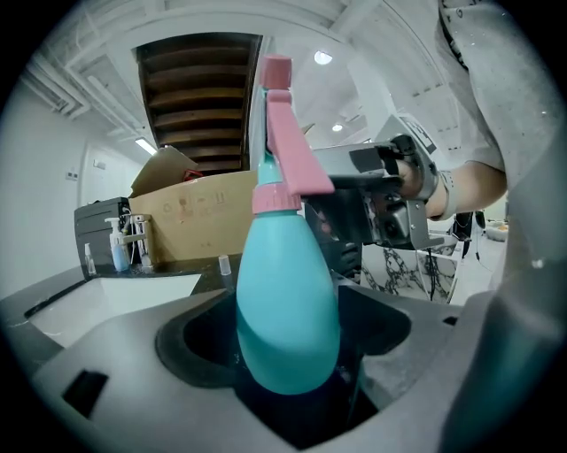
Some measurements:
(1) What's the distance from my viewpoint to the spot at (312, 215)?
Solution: Estimated at 92.0 centimeters.
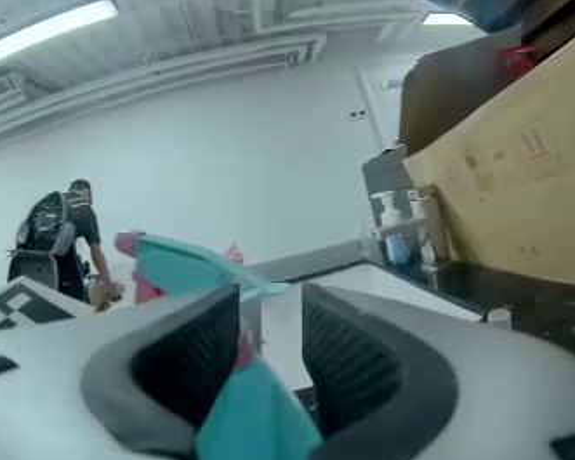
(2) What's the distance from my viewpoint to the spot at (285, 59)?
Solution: Estimated at 229.6 centimeters.
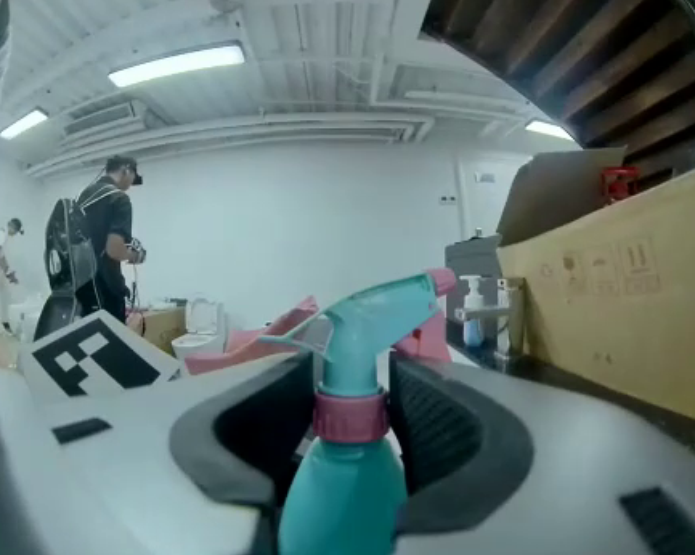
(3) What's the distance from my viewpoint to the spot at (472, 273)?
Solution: Estimated at 101.6 centimeters.
